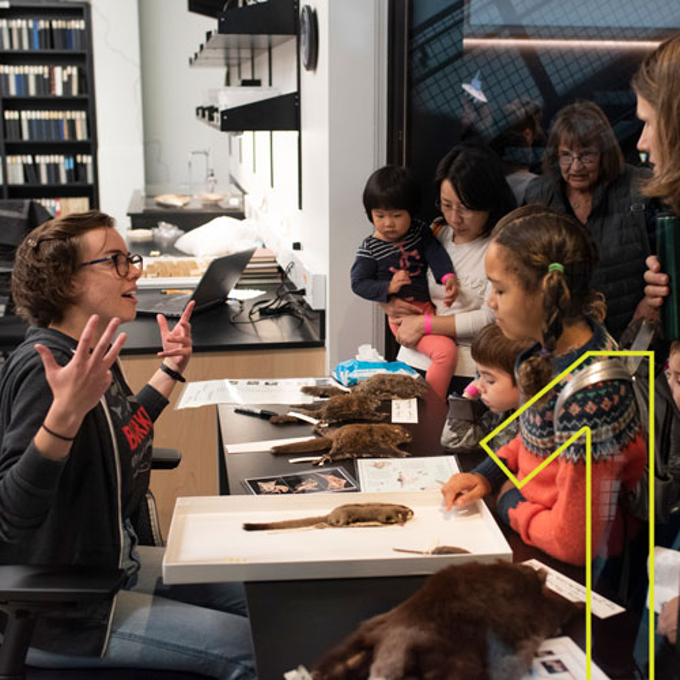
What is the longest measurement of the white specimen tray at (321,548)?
51 cm
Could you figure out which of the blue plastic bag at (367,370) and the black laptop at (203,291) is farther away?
the black laptop
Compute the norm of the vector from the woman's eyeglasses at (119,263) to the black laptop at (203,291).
127 cm
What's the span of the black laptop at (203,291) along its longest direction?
38 cm
